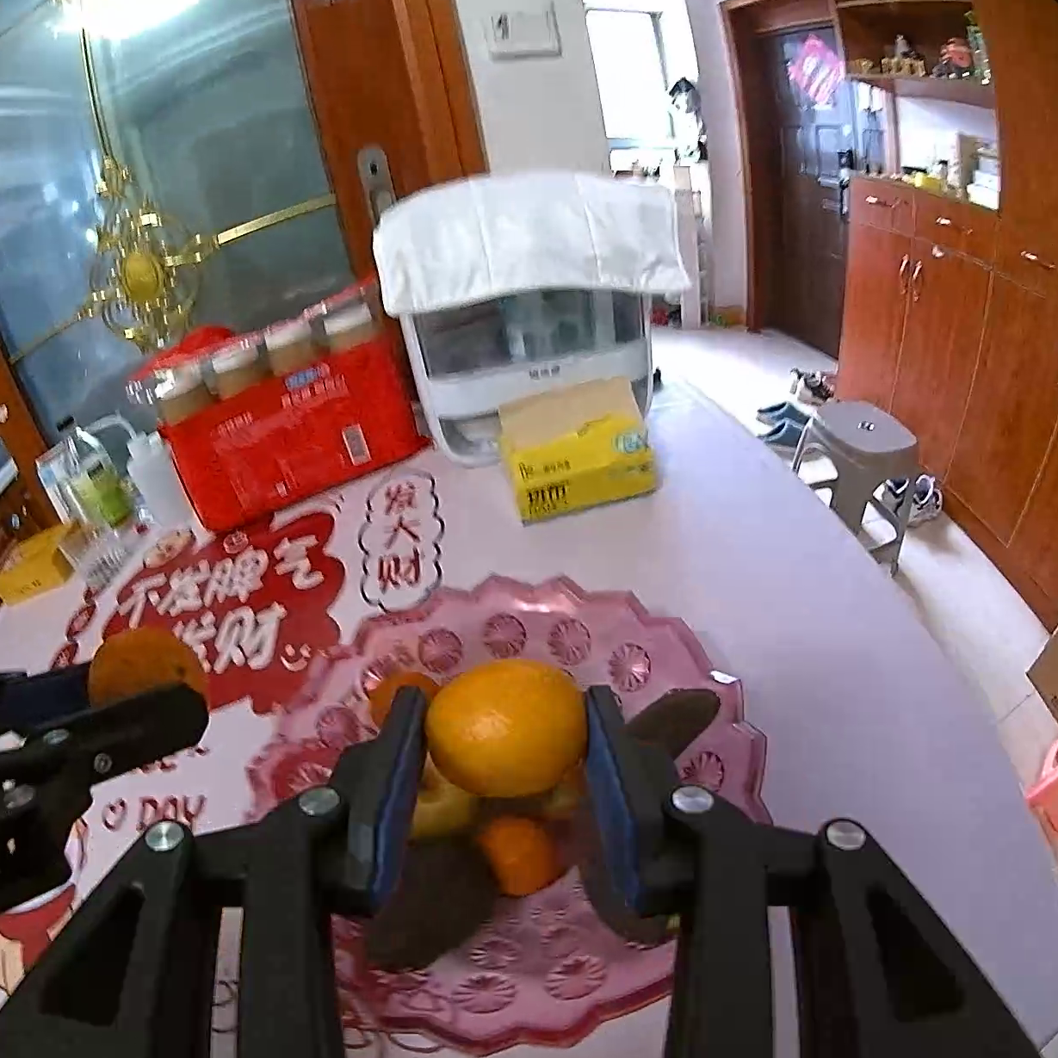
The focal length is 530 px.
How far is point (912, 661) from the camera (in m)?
0.303
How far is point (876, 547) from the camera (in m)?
1.266
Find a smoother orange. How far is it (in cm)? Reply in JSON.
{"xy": [508, 725], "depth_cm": 10.3}
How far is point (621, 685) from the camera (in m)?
0.307
